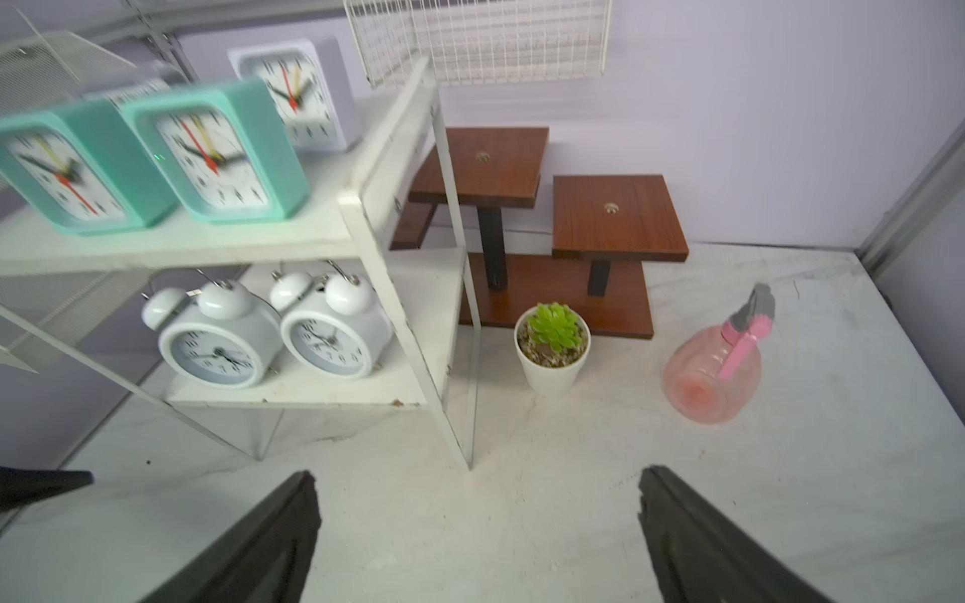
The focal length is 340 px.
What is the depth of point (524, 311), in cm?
54.1
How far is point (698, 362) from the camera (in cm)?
37.6
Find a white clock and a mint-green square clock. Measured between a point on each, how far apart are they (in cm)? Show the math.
White clock: pixel (299, 68), depth ≈ 20.8 cm
Mint-green square clock: pixel (212, 134), depth ≈ 16.7 cm
Difference across the image ≈ 6.1 cm
Depth difference = 20.8 - 16.7 = 4.1 cm
Distance = sqrt(difference across the image^2 + depth difference^2) = sqrt(6.1^2 + 4.1^2) = 7.3 cm
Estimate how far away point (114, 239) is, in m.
0.201
